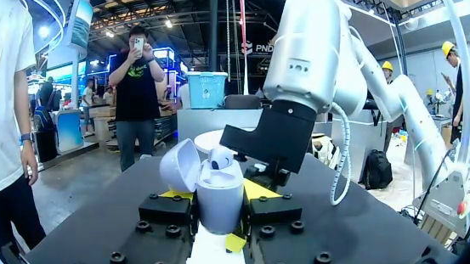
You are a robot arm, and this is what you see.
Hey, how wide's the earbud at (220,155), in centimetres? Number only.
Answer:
1.4
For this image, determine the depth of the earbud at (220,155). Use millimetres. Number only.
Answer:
100
